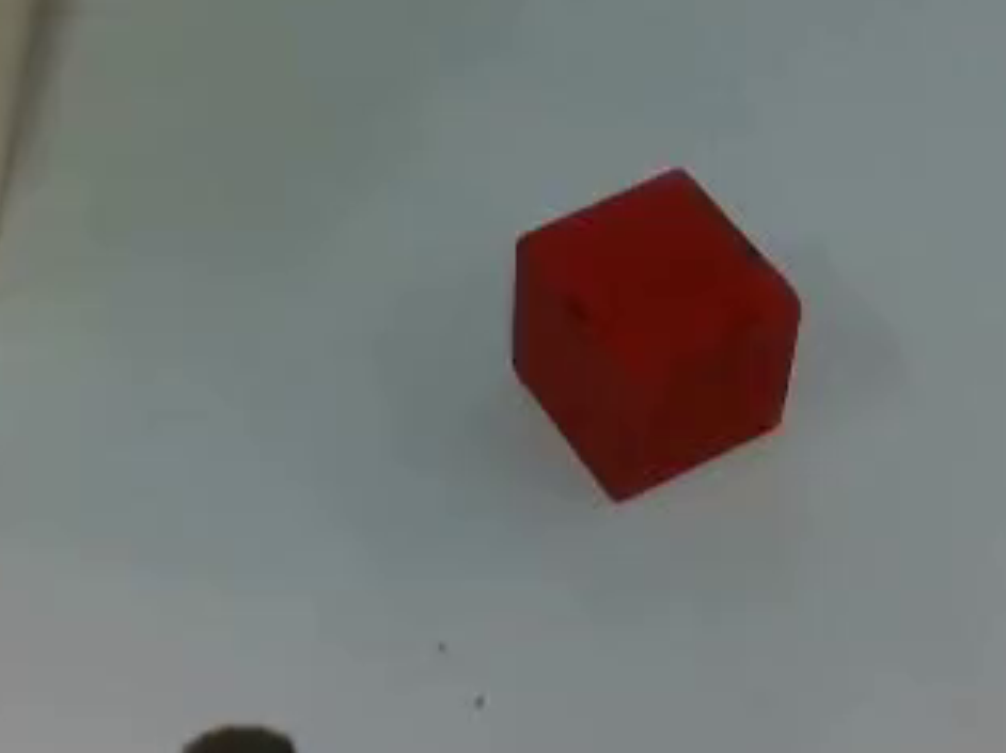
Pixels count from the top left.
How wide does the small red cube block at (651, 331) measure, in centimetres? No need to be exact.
7

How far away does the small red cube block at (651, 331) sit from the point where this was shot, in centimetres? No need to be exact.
45

